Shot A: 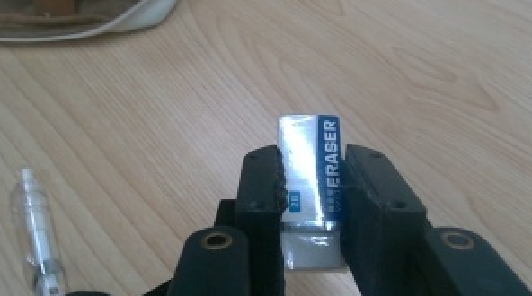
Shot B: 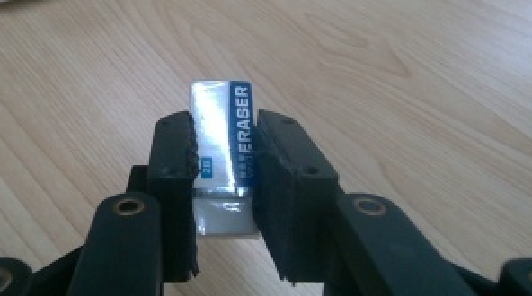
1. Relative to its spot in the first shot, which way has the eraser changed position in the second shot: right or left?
Left
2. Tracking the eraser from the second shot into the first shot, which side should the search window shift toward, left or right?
Right
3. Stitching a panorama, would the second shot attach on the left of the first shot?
No
